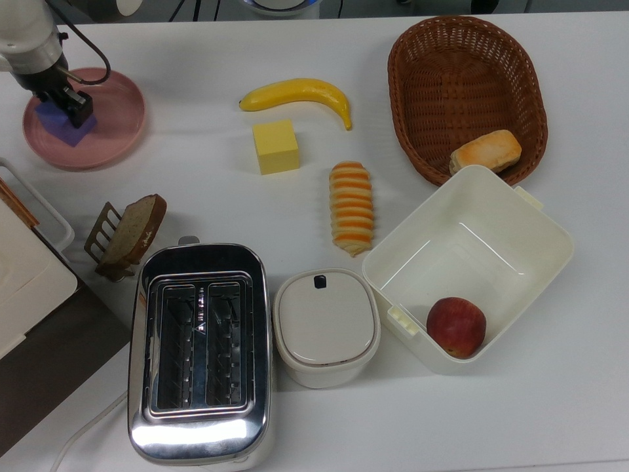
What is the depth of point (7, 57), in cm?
73.3
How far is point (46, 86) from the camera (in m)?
0.813
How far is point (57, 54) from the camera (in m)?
0.774
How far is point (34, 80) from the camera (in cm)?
79.3
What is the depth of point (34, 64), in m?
0.754
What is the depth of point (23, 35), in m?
0.705
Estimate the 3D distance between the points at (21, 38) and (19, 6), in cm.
5.4
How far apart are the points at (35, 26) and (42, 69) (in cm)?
7.4
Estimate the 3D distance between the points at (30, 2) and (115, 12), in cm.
9.3
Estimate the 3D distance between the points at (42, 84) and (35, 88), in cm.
1.4
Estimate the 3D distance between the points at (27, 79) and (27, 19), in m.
0.127
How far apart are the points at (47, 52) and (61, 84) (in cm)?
8.2
